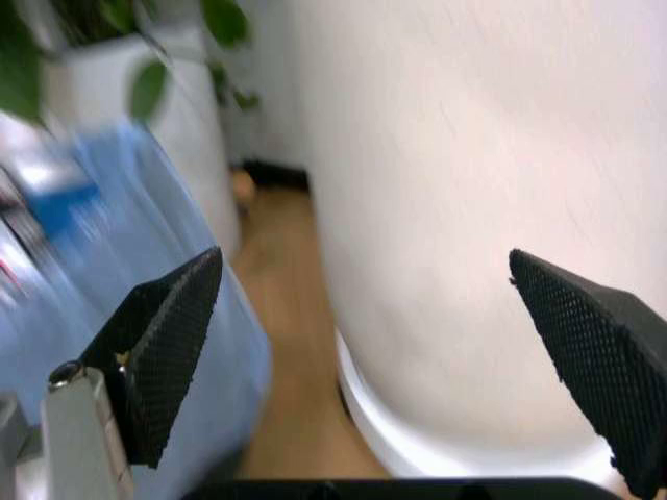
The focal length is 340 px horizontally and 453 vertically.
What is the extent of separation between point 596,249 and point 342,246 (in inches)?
7.83

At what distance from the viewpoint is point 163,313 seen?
8.5 centimetres

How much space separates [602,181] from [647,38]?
5.7 centimetres

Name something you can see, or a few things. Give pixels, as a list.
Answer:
- pot wall [448, 208]

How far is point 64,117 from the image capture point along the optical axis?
563 mm

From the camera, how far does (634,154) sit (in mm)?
188

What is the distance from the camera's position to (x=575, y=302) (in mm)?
88

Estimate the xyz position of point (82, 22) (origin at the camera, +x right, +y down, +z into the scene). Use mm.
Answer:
(-455, -319, 613)

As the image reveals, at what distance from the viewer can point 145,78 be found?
49.1cm

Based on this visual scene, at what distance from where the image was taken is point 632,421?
7.4 centimetres

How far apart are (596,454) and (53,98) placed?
803 millimetres

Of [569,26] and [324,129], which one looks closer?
[569,26]

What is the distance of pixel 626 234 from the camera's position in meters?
0.209

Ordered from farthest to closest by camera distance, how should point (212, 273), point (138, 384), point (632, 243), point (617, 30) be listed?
point (632, 243)
point (617, 30)
point (212, 273)
point (138, 384)

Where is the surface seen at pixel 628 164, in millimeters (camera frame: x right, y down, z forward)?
(170, -38, 191)

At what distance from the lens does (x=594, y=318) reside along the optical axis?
0.269 ft

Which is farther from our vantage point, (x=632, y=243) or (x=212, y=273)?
(x=632, y=243)
